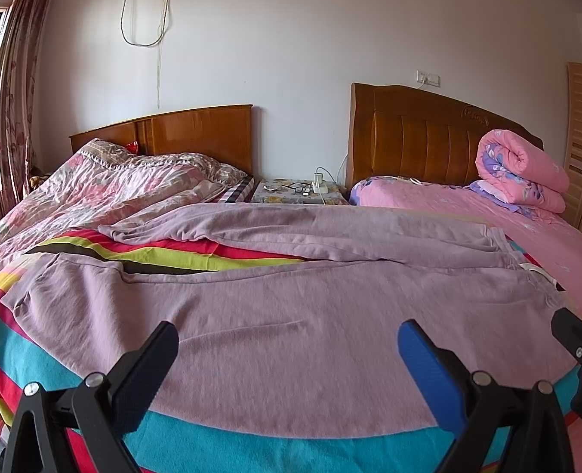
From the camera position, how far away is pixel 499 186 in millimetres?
1243

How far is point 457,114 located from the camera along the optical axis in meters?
1.447

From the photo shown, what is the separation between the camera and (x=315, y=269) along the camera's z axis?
374 mm

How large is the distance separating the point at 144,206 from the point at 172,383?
99.4 cm

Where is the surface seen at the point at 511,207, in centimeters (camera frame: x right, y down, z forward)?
(126.4, -18.7, 113.3)

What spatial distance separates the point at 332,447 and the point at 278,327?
145mm

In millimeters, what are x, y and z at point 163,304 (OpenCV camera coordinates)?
(-166, 88, 311)

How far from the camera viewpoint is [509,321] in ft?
0.908

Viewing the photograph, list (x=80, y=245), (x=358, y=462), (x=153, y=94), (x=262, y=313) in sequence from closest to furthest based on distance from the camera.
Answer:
1. (x=358, y=462)
2. (x=262, y=313)
3. (x=80, y=245)
4. (x=153, y=94)

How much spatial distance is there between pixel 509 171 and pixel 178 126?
2107 millimetres

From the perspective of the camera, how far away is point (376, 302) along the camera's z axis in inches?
12.36

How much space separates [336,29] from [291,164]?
1.008 m

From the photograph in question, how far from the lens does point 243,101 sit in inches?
61.13

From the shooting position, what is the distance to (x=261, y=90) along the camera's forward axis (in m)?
1.524

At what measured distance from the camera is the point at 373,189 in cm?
132.1

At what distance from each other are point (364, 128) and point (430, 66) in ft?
2.502

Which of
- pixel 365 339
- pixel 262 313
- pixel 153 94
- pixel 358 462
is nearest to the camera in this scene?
pixel 358 462

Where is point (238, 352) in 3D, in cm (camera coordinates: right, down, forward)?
(-5.4, 11.8, 25.1)

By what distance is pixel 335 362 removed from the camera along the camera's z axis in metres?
0.240

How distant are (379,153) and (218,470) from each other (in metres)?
1.662

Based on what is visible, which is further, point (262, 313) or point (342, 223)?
point (342, 223)

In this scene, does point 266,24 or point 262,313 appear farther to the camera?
point 266,24

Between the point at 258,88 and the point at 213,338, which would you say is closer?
the point at 213,338
